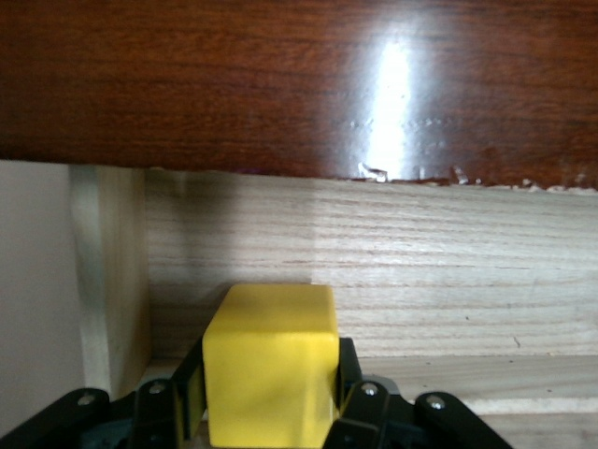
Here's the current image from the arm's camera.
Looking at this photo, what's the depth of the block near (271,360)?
13 cm

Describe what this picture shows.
A black gripper holds a yellow block in front of pale wooden boards, below a glossy reddish-brown wooden surface with a chipped edge.

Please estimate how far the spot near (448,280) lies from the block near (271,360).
12 cm

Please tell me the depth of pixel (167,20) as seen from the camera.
9 cm

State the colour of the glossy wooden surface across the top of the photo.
The glossy wooden surface is reddish brown.

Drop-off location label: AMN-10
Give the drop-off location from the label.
AMN-10

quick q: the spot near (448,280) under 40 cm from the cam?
Yes

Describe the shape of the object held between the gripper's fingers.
Roughly a cube

